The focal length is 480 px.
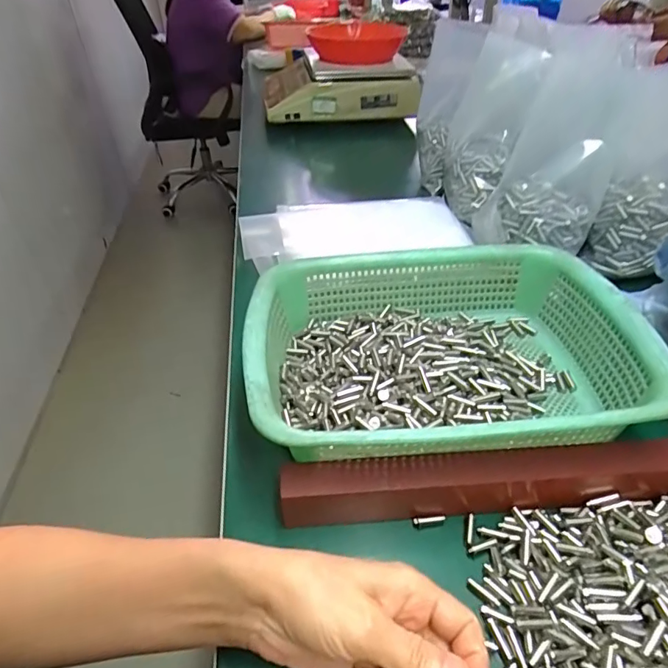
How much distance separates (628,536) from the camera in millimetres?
289

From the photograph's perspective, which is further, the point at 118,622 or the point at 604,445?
the point at 604,445

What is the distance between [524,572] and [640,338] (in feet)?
0.627

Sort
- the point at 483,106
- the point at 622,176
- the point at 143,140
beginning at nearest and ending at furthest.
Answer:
the point at 622,176, the point at 483,106, the point at 143,140

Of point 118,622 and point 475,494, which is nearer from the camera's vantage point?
point 118,622

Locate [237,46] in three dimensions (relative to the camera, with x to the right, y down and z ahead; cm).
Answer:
(-35.7, -107.0, 178.0)

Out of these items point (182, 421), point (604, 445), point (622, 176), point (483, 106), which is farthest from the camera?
point (182, 421)

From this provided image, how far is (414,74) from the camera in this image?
0.952 metres

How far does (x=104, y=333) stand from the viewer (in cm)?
165.6

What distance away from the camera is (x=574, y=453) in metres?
0.327

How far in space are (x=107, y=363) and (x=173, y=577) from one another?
1484 mm

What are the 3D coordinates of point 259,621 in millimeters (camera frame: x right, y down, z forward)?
(-36, 140, 232)

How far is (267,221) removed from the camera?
0.615 meters

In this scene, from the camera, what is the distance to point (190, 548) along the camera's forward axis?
0.844 feet

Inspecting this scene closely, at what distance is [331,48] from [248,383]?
87.4cm

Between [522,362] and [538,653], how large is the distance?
0.226m

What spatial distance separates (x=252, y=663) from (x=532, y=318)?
373 millimetres

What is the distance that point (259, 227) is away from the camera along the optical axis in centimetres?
61.9

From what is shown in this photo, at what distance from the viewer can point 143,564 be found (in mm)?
259

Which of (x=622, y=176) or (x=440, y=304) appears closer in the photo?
(x=440, y=304)

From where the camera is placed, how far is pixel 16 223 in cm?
123.8

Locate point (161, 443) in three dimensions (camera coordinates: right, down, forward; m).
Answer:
(-0.551, 0.351, 1.527)

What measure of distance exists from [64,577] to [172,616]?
0.217ft
